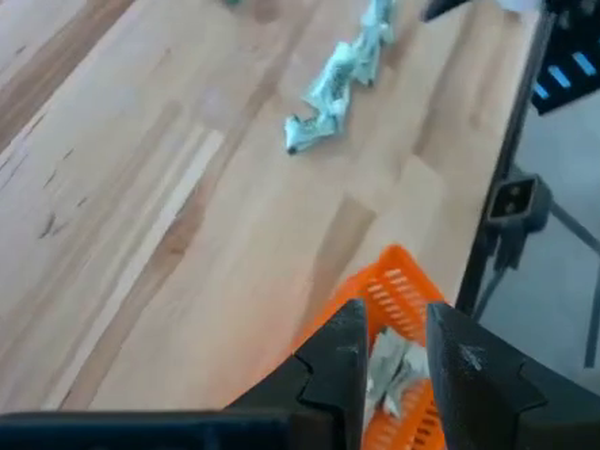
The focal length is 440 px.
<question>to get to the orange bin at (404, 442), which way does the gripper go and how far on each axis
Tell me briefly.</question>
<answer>Looks like 1.8 cm to the right, 16.4 cm down and 13.2 cm forward.</answer>
